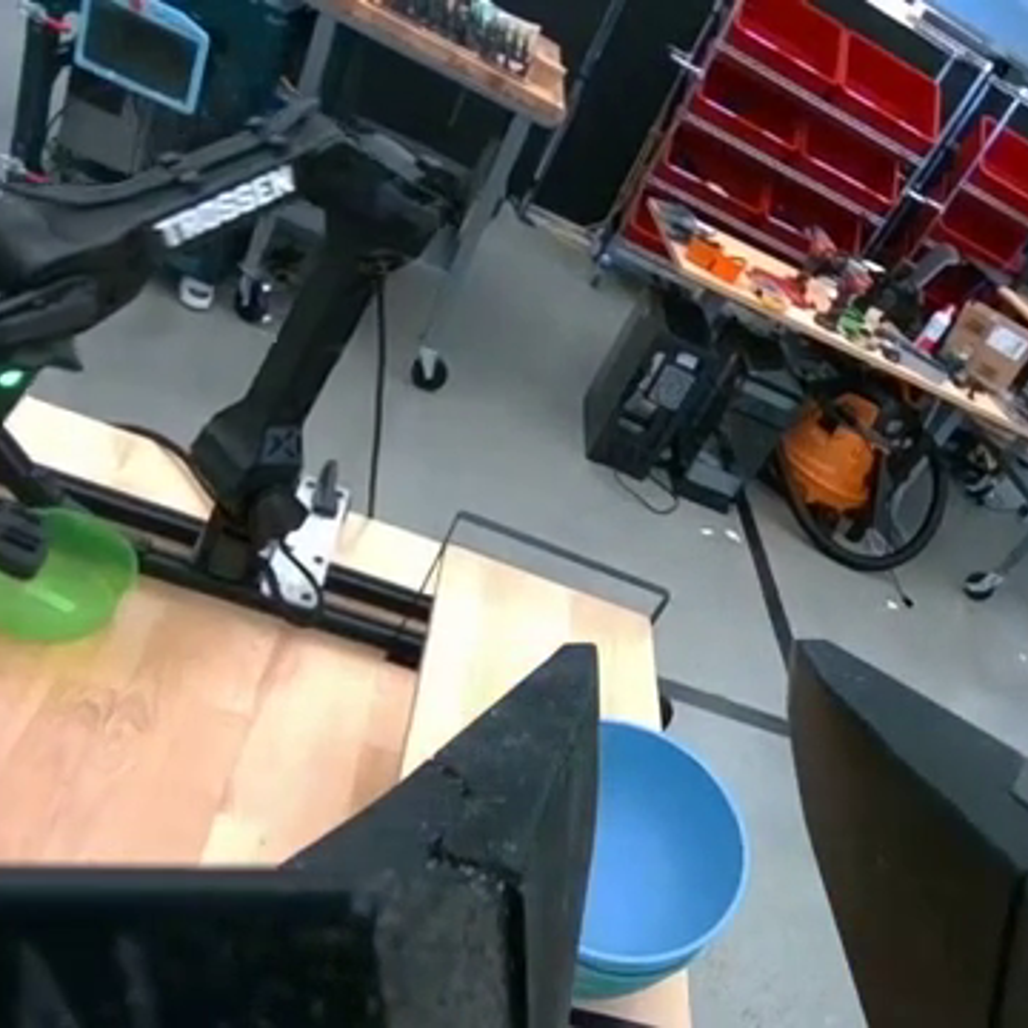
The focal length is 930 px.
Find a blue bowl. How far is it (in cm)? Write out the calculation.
Position in the image: (669, 855)
Opposite edges: (658, 975), (679, 748)
Size in pixels = sqrt((679 - 658)^2 + (975 - 748)^2) = 228 px
Physical size: about 12.2 cm
Depth = focal length * physical size / size in pixels = 930 * 12.2 / 228 = 49.8 cm
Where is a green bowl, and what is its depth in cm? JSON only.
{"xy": [55, 609], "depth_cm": 72.4}
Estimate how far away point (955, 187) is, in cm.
454.9
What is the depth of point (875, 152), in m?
4.36
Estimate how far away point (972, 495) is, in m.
4.59
